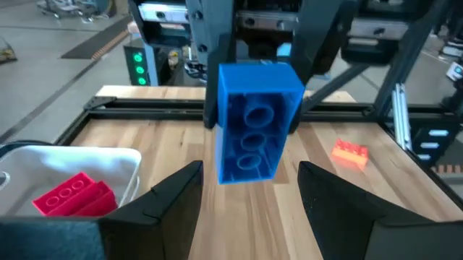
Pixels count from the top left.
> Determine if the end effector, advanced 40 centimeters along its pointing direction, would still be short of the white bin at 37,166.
No.
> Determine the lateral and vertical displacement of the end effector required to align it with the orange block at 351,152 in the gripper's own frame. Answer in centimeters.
23 centimeters to the right and 15 centimeters down.
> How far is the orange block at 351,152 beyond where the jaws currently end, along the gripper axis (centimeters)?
~34 centimeters.
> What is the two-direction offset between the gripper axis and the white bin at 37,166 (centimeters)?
32 centimeters to the left and 12 centimeters down.
